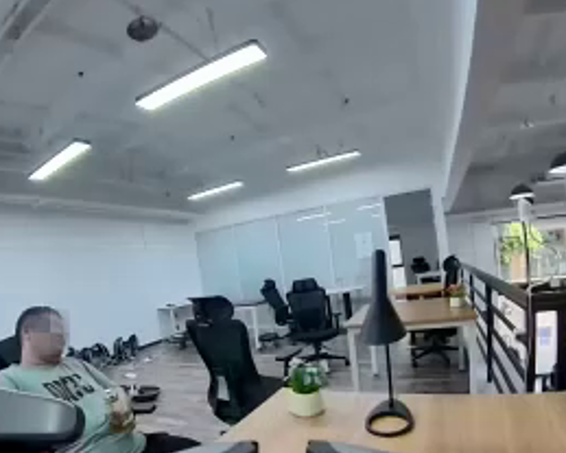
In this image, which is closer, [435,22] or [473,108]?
[473,108]

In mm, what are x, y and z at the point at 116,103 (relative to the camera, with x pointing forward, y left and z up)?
(4035, 2155, 1657)

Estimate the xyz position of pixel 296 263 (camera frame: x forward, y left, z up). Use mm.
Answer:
(6319, -255, -716)

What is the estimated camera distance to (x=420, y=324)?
220.3 cm

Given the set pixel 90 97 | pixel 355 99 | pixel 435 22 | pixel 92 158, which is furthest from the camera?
pixel 92 158

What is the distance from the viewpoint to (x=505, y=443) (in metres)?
0.612

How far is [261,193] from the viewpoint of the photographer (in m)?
6.760

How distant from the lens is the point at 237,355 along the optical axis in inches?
71.29

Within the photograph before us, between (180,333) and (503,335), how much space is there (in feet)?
18.800

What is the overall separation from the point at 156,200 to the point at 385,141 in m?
4.585

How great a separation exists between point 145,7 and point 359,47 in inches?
90.37

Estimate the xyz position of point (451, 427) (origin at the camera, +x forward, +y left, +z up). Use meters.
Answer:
(0.752, -0.484, -0.555)

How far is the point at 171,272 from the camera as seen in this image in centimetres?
665.0

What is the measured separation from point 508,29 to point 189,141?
5.127 meters

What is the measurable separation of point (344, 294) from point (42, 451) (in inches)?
226.79

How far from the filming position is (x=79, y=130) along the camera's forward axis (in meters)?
4.392

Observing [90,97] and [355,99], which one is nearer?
[90,97]

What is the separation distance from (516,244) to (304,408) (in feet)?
21.062

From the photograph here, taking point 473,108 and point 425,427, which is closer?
point 425,427

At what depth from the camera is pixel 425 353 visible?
10.812ft

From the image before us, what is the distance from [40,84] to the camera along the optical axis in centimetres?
318.6

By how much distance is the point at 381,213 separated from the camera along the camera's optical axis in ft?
19.492

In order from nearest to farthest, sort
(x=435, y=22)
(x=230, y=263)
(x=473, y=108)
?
(x=473, y=108), (x=435, y=22), (x=230, y=263)
